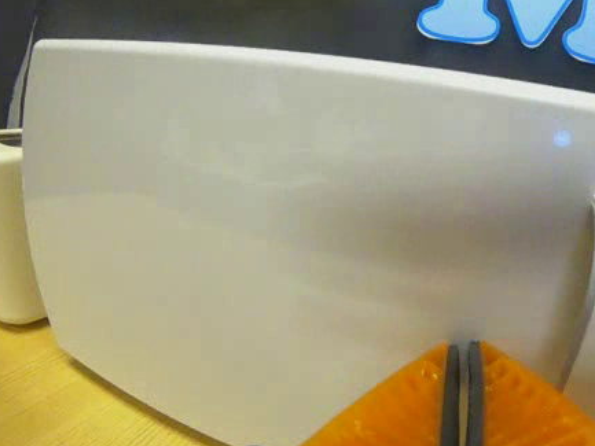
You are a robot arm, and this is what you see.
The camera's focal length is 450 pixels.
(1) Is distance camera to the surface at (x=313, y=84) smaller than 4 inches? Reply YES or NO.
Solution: NO.
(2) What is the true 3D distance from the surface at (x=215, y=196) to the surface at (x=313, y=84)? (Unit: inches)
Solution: 2.3 inches.
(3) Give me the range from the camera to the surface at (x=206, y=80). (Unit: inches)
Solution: 5.8 inches.
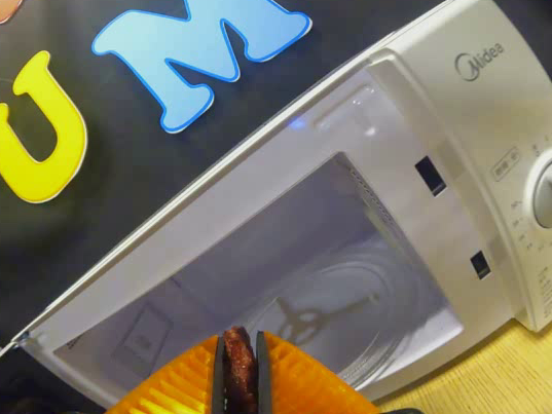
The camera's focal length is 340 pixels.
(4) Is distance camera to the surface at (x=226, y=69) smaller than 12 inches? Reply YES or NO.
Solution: NO.
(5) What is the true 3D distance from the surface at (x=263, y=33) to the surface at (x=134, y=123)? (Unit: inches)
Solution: 11.6 inches.
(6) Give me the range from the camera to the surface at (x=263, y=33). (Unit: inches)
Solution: 20.2 inches.
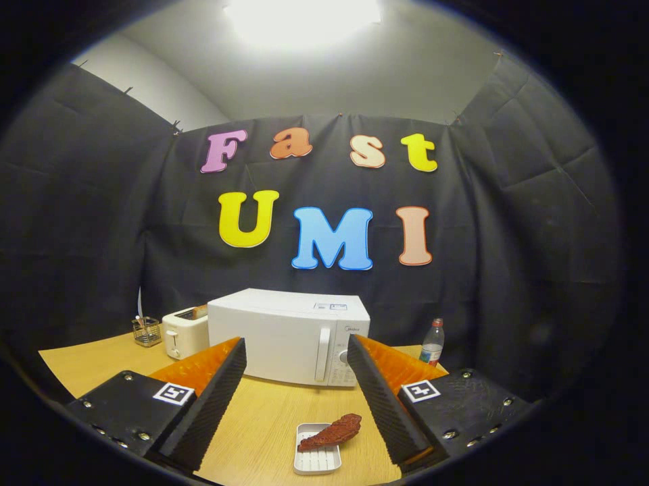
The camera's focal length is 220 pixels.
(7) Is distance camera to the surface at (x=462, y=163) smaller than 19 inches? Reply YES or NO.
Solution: NO.
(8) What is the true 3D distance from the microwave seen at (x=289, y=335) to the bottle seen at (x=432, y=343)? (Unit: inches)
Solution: 14.4 inches.
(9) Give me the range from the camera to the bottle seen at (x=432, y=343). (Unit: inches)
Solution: 18.3 inches.
